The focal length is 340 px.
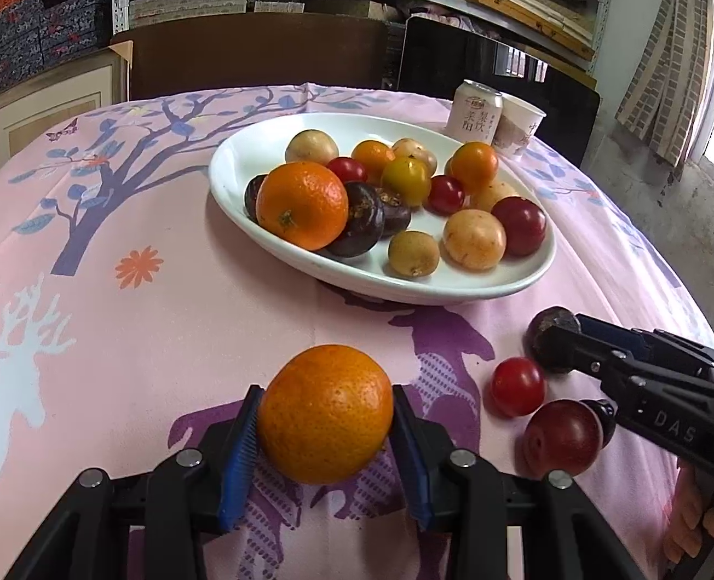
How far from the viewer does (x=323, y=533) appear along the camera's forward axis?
0.101 meters

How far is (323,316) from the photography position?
6.72 inches

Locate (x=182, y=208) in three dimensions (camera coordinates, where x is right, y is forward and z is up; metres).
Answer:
(-0.121, 0.210, 0.059)

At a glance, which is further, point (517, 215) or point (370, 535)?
point (517, 215)

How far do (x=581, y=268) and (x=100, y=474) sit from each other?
13.51 inches

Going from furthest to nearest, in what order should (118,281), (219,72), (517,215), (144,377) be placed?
(219,72)
(517,215)
(118,281)
(144,377)

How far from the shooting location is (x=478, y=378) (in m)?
0.161

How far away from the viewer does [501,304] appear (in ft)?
0.664

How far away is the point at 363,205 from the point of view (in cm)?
17.3

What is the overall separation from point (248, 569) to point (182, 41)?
1181 millimetres

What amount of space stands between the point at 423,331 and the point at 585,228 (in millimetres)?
274

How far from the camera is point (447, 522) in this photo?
6.2 centimetres

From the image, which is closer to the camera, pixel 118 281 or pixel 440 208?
pixel 118 281

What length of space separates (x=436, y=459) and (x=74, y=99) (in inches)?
48.90

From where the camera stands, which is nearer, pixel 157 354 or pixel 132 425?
pixel 132 425

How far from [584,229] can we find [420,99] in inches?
15.02

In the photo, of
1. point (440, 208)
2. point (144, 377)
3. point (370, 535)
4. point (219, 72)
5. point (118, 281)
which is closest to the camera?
point (370, 535)

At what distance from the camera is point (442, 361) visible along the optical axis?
6.48 inches

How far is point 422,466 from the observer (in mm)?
77

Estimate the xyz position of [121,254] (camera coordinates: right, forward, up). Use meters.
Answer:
(-0.147, 0.174, 0.025)

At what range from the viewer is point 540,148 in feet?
1.561

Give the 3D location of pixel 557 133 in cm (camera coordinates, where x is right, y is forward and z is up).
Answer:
(86.3, 113.8, 67.2)

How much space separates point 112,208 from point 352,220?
0.621 ft
